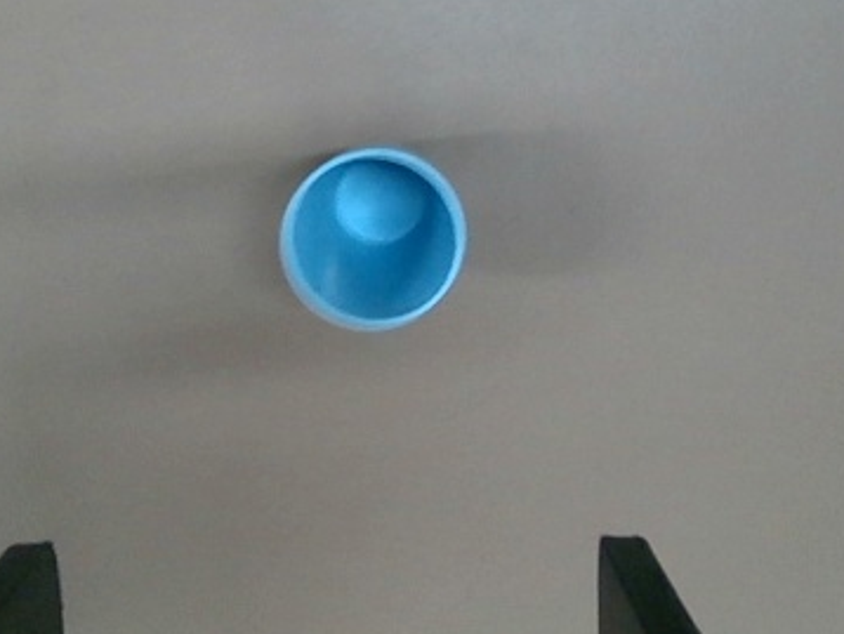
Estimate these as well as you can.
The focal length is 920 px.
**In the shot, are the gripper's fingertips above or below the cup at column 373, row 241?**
below

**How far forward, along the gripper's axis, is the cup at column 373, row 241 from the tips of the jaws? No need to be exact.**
34 cm

